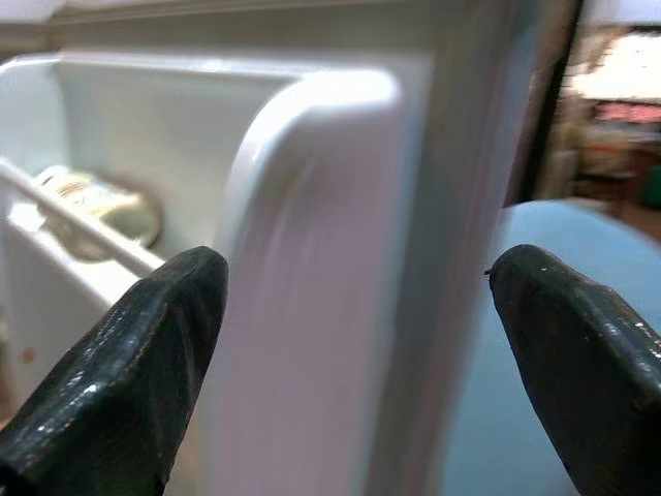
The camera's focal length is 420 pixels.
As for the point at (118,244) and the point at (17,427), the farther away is the point at (118,244).
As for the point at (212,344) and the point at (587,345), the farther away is the point at (212,344).
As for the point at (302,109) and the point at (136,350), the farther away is the point at (302,109).
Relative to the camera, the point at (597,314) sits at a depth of 6.8 cm.
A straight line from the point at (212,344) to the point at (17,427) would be 3.8 cm long.
